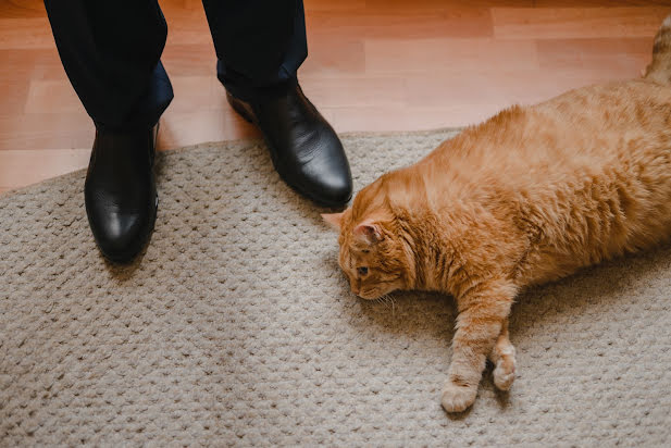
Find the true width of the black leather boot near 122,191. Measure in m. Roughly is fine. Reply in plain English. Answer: In reality, the black leather boot near 122,191 is 0.1 m wide.
